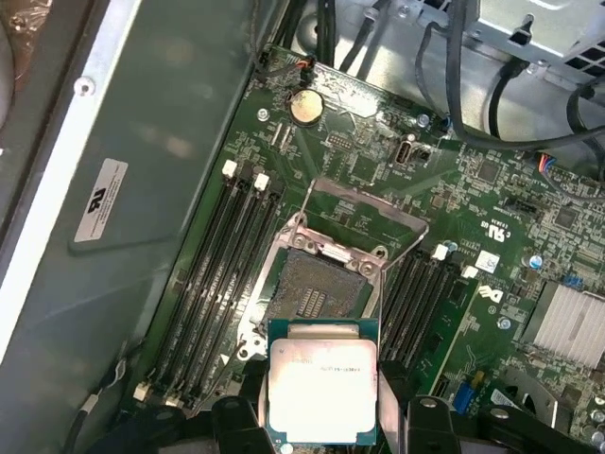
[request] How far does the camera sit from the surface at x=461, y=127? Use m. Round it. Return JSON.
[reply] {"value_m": 0.21}
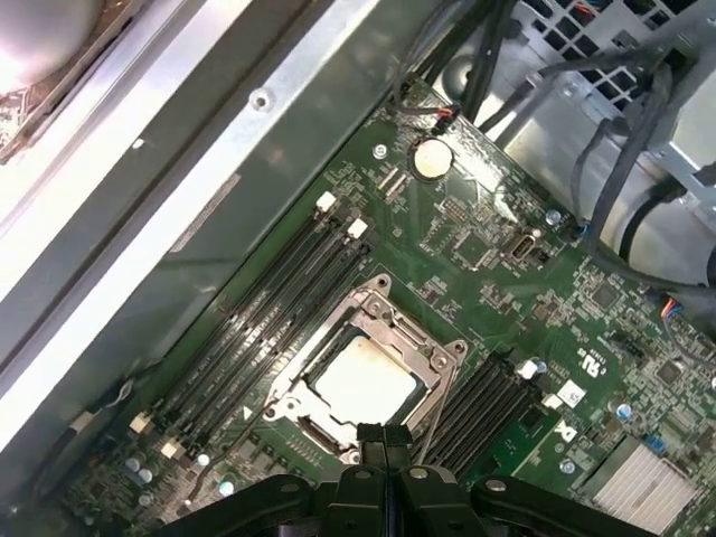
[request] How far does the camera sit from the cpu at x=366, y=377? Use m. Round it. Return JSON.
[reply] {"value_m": 0.24}
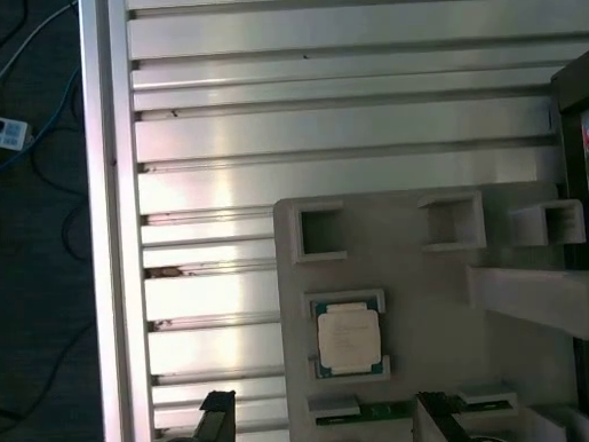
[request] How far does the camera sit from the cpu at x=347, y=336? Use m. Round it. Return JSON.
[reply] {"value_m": 0.32}
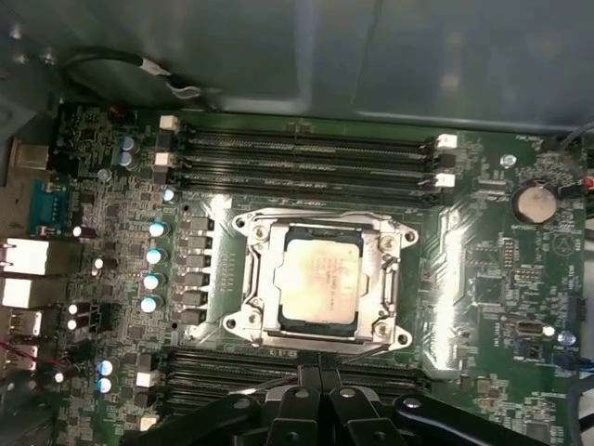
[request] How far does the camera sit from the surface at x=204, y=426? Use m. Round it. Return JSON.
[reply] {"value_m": 0.09}
